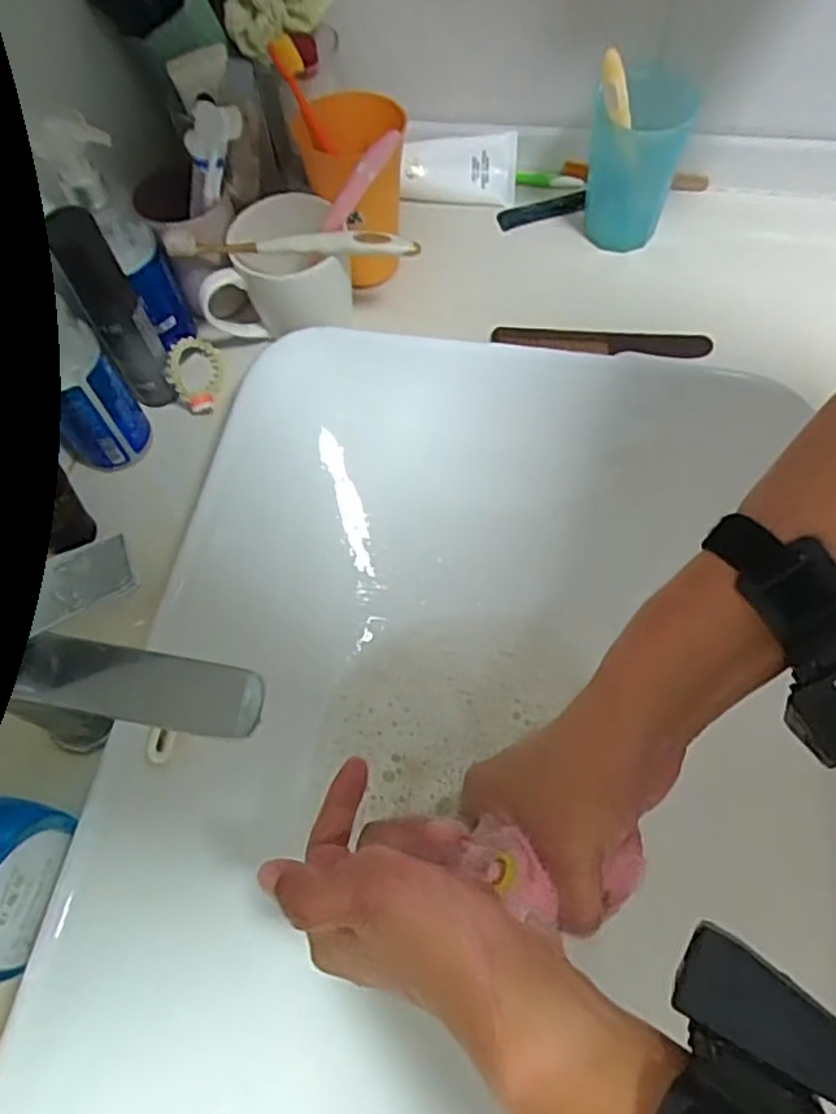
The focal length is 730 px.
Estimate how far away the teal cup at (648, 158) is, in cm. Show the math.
Edge pixels: (658, 67), (601, 249)
Real size ≈ 15.5 cm
Size in the image = √((658 - 601)² + (249 - 67)²) = 191 px
Depth = focal length × real size / size in the image = 730 × 15.5 / 191 = 59.2 cm
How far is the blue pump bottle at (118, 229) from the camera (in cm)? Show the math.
Edge pixels: (50, 116), (197, 335)
Real size ≈ 18.6 cm
Size in the image = √((197 - 50)² + (335 - 116)²) = 264 px
Depth = focal length × real size / size in the image = 730 × 18.6 / 264 = 51.4 cm
